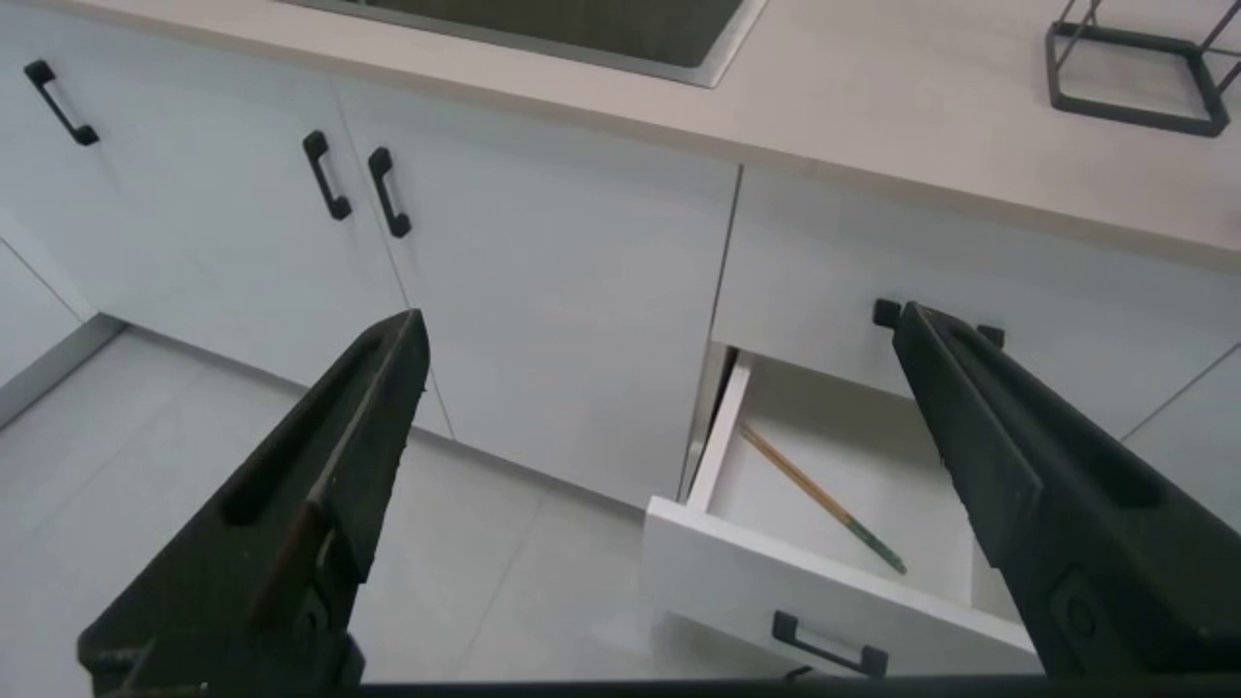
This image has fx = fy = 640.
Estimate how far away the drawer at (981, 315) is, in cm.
47.4
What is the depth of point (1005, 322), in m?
0.496
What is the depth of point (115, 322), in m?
1.228
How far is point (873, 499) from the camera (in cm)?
71.5
